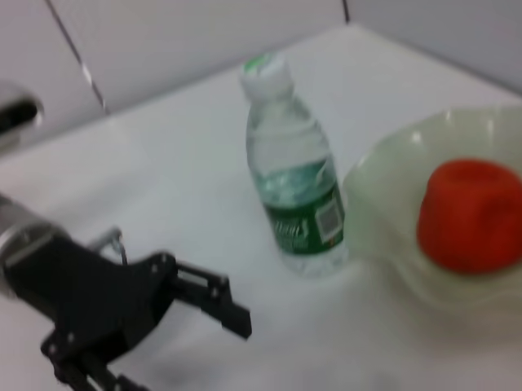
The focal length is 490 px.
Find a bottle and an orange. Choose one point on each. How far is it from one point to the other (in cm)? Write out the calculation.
Bottle: at (295, 199), depth: about 33.6 cm
Orange: at (470, 216), depth: about 32.7 cm
Gap across the image: about 11.5 cm
Depth gap = 33.6 - 32.7 = 0.9 cm
Total distance = sqrt(gap across the image^2 + depth gap^2) = sqrt(11.5^2 + 0.9^2) = 11.5 cm
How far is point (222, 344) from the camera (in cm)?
36.1
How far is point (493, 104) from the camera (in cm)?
52.0
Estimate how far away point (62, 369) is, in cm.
24.4
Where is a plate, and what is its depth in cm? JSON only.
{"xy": [384, 196], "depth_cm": 40.2}
